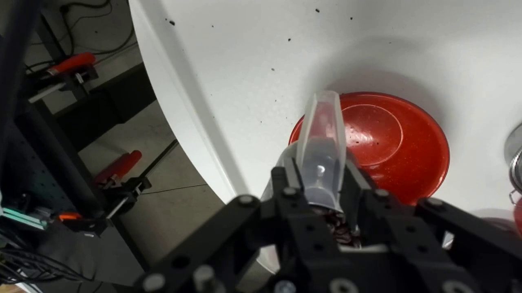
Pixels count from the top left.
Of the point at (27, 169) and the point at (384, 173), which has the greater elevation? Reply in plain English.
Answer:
Of the point at (27, 169) and the point at (384, 173), the point at (27, 169) is higher.
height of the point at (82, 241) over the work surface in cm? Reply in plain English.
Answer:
Measured up from the work surface, the point at (82, 241) is at 9.4 centimeters.
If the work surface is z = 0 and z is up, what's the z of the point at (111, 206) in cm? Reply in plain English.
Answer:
Relative to the work surface, the height of the point at (111, 206) is 8.5 centimeters.
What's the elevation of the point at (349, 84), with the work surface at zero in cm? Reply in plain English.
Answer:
The point at (349, 84) is 0.0 centimeters above the work surface.
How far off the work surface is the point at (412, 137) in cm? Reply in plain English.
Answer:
Relative to the work surface, the height of the point at (412, 137) is 2.0 centimeters.
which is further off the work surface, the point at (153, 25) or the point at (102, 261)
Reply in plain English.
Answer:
The one that's higher is the point at (102, 261).
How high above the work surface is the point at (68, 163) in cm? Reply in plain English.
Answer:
Relative to the work surface, the height of the point at (68, 163) is 9.2 centimeters.
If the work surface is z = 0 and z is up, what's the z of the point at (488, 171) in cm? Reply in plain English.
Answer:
The point at (488, 171) is 0.0 centimeters above the work surface.
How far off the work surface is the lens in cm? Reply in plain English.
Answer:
The camera is 33.4 centimeters above the work surface.
